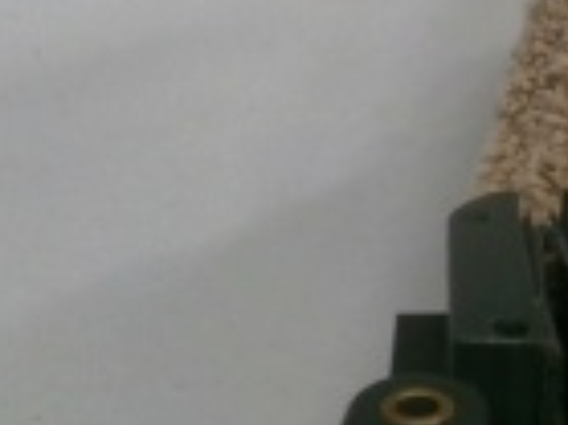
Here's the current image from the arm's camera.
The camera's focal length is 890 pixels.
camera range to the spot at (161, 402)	13.6 centimeters
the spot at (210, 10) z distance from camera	17.8 centimeters
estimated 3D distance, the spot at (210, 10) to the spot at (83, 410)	8.1 centimeters
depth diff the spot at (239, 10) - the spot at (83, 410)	4.4 centimeters
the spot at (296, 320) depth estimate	14.4 centimeters
